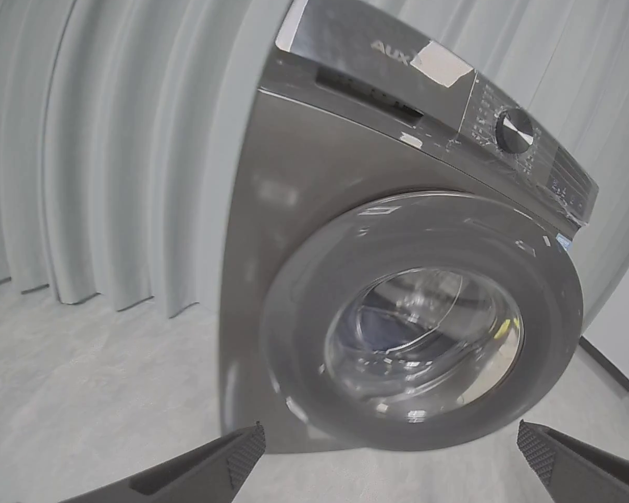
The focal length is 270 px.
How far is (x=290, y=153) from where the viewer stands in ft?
0.949

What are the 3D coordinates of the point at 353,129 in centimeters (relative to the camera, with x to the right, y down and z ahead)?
(3.7, -13.2, 28.1)

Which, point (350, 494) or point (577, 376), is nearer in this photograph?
point (350, 494)

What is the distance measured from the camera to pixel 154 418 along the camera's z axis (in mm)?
588

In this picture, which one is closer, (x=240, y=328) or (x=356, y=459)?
(x=240, y=328)

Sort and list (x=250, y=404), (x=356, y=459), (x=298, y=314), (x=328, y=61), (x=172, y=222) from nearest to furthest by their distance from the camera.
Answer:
1. (x=328, y=61)
2. (x=298, y=314)
3. (x=250, y=404)
4. (x=356, y=459)
5. (x=172, y=222)

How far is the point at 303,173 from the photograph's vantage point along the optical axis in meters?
0.300

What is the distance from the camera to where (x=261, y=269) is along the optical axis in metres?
0.348

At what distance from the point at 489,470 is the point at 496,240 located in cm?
84.6

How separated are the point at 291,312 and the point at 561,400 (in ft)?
5.282

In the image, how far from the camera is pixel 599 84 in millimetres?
687

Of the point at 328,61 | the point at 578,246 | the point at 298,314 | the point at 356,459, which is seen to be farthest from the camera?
the point at 578,246

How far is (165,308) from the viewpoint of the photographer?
90.2 centimetres

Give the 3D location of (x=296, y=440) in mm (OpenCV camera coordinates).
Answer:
(-62, 430, 544)

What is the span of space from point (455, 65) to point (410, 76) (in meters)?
0.063

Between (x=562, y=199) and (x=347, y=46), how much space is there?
40.4 cm

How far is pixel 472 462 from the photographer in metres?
0.593

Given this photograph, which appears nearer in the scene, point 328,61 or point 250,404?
point 328,61

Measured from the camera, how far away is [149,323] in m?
0.883

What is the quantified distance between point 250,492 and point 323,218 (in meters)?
0.617

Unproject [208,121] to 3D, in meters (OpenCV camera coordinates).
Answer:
(-0.304, -0.359, 0.730)

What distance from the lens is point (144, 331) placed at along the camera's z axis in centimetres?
84.2

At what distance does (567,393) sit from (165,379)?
193.9 cm
